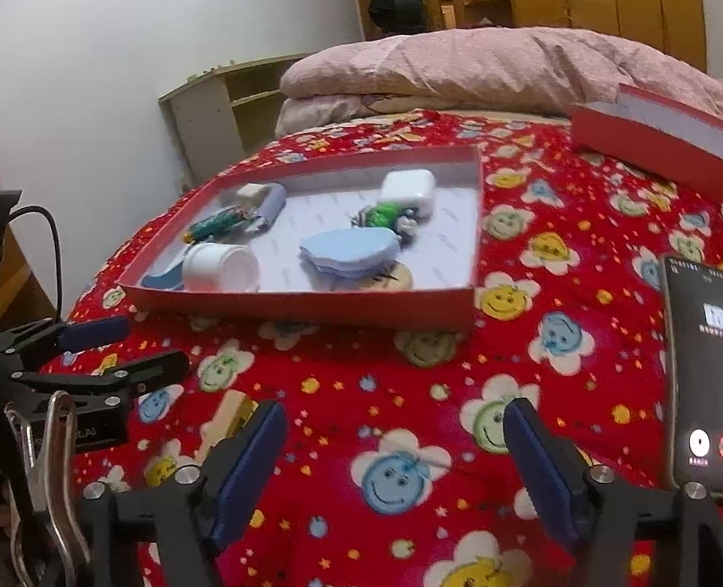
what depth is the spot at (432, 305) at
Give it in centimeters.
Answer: The camera is 16.7 cm from the spot at (432, 305).
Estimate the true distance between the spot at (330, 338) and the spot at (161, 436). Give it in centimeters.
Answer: 12.0 cm or so.
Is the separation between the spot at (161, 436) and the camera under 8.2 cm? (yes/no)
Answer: no
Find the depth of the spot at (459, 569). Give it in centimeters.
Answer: About 9.8 cm from the camera.
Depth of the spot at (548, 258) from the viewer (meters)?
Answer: That's 0.200 m.
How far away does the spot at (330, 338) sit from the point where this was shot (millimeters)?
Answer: Its depth is about 199 mm.
